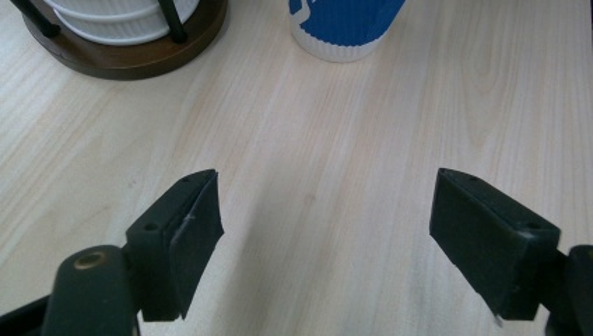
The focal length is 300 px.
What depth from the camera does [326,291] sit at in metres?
0.135

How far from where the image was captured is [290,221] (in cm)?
14.4

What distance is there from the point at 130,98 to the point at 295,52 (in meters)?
0.095

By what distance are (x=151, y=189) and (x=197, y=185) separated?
71 mm

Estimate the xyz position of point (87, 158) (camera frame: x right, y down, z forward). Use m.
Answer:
(-0.101, -0.004, 0.145)

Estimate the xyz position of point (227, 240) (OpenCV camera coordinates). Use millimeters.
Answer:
(-32, 33, 139)

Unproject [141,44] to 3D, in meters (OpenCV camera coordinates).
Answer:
(-0.081, -0.065, 0.157)

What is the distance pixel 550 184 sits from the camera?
0.541 feet

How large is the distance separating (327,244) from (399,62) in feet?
0.391

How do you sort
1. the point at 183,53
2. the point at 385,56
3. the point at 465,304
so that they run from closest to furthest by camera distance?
the point at 465,304 → the point at 183,53 → the point at 385,56

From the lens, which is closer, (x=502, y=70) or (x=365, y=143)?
(x=365, y=143)

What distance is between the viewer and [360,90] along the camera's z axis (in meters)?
0.175

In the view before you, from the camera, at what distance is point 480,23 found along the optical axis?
0.671ft

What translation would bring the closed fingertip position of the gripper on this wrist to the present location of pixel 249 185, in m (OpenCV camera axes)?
(-0.033, 0.001, 0.035)

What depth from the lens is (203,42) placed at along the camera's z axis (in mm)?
167

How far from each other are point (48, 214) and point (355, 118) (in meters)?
0.155

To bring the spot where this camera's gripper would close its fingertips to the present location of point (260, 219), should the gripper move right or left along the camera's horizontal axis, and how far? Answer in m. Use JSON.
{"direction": "left", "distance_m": 0.027}

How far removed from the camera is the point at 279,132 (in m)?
0.160

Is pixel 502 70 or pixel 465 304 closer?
pixel 465 304

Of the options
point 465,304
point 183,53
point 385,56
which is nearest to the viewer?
point 465,304

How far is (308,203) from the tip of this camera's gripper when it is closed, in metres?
0.036

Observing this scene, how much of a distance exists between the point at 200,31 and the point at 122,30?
38 mm

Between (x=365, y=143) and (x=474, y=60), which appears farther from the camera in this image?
(x=474, y=60)

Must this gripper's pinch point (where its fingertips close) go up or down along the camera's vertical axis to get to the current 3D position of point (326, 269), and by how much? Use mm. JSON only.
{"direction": "down", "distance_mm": 39}

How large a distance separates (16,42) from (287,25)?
0.489 feet

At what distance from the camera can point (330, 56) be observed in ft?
0.574

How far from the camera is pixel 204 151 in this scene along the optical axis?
152 mm
